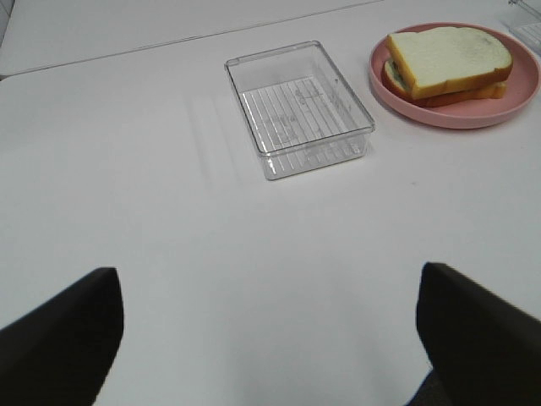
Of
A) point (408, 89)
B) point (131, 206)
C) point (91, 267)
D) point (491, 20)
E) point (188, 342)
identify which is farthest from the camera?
point (491, 20)

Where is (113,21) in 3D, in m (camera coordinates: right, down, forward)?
(-0.274, -0.288, 0.743)

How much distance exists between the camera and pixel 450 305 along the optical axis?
0.336 ft

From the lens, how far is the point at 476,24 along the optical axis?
0.661m

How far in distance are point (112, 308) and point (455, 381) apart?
0.291ft

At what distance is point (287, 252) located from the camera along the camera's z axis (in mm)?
412

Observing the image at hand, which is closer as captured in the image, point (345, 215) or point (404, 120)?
point (345, 215)

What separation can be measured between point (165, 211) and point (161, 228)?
22mm

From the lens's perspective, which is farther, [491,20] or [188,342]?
[491,20]

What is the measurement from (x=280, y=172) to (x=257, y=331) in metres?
0.178

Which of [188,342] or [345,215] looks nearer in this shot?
[188,342]

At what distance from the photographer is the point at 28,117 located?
0.579 meters

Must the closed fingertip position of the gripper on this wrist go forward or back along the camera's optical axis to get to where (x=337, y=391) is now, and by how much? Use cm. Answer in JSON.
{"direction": "forward", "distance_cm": 20.6}

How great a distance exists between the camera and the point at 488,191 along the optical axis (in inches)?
17.53

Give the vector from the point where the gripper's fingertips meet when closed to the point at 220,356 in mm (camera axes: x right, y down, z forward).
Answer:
(-41, 112, 230)

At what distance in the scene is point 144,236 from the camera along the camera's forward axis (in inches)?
17.17

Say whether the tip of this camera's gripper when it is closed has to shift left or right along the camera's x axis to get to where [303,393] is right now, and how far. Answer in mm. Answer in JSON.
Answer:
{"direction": "right", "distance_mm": 27}

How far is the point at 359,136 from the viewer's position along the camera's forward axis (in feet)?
1.508

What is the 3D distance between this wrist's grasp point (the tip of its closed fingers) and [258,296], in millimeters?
272

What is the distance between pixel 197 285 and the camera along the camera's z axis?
39.5 centimetres

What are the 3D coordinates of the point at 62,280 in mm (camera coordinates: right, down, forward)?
(-201, 93, 408)

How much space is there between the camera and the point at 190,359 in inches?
13.80

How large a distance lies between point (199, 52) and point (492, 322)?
2.106ft

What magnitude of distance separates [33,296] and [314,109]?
0.382 meters

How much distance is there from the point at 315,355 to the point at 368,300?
0.224 feet

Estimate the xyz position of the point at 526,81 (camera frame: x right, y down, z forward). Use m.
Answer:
(0.326, -0.131, 0.535)

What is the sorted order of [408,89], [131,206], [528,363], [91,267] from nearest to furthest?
[528,363], [91,267], [131,206], [408,89]
